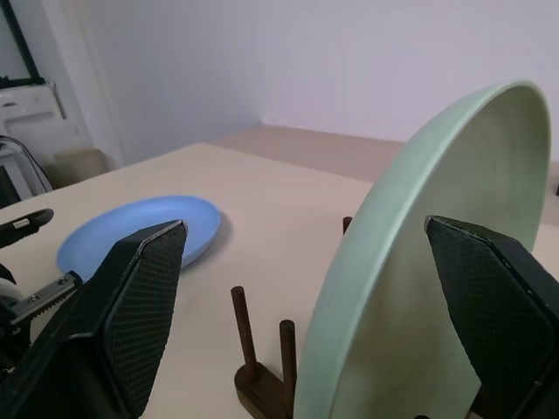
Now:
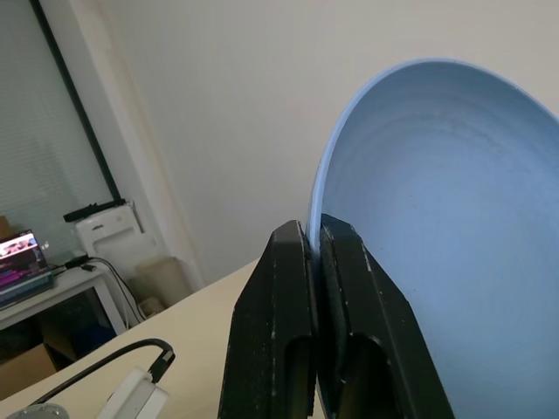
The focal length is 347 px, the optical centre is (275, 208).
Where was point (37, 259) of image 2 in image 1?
out of view
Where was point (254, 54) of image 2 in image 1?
out of view
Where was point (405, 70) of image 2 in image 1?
moved
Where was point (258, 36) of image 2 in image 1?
out of view
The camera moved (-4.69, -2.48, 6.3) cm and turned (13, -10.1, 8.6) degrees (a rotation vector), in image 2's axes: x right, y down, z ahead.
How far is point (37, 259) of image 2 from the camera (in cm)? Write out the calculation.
Match in image 1: out of view, so can't triangulate
Depth by eye ≈ 132.1 cm
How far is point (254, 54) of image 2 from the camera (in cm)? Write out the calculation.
Match in image 1: out of view, so can't triangulate
Depth by eye ≈ 84.3 cm
